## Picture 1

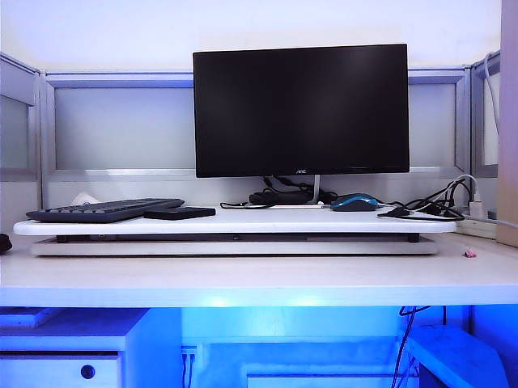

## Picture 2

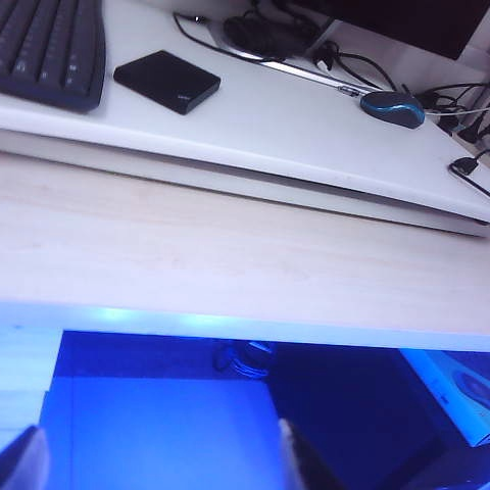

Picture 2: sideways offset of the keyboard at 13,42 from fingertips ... Left 15 cm
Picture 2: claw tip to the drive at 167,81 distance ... 43 cm
